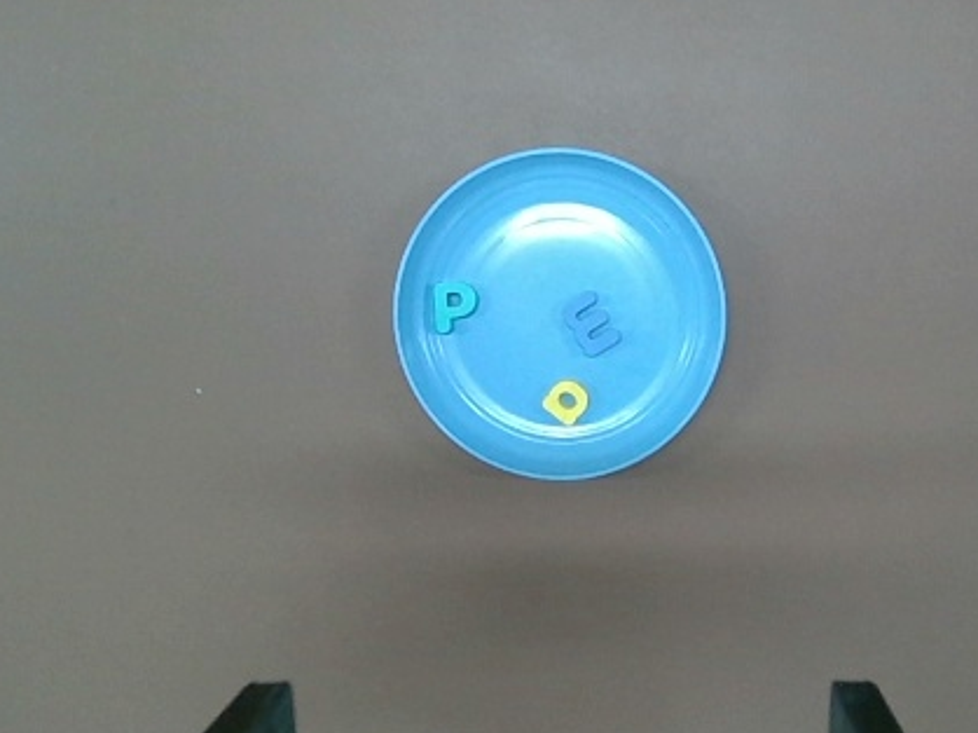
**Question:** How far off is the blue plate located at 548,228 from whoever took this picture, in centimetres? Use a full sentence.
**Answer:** The camera is separated from the blue plate located at 548,228 by 55.1 centimetres.

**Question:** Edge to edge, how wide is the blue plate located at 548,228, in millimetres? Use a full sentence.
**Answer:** The width across the blue plate located at 548,228 works out to 197 millimetres.

